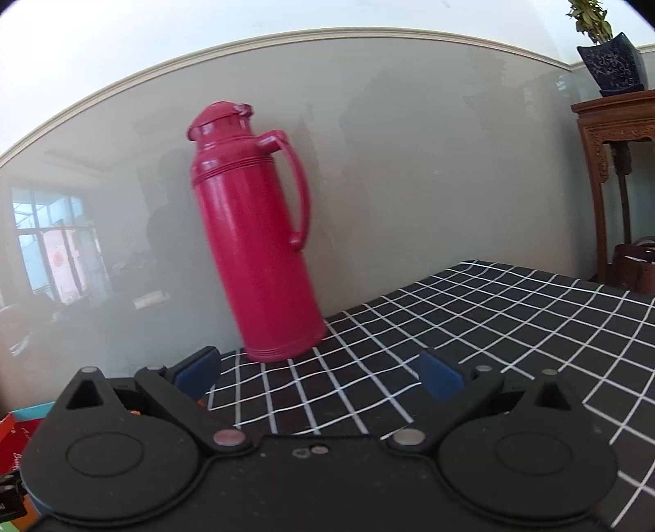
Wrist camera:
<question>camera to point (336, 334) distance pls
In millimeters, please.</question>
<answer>452 mm</answer>
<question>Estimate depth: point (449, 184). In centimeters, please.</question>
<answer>57.8 cm</answer>
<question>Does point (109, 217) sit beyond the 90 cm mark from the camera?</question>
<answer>no</answer>
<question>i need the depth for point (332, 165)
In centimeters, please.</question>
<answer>52.0 cm</answer>
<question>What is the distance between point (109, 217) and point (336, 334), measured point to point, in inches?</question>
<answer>17.5 in</answer>
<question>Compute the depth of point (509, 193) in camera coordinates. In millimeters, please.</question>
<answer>620 mm</answer>
